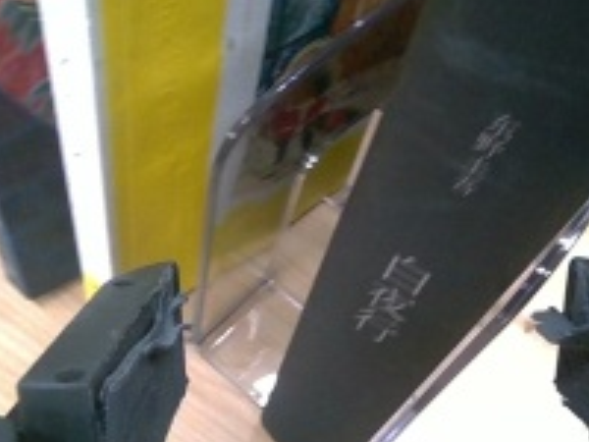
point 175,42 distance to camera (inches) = 6.0
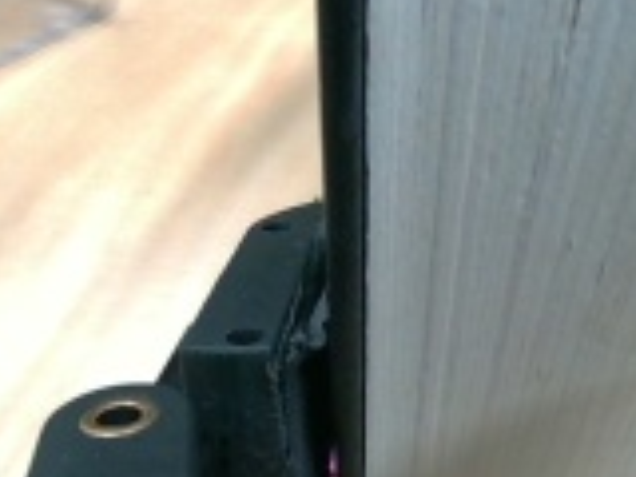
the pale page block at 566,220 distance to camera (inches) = 2.6
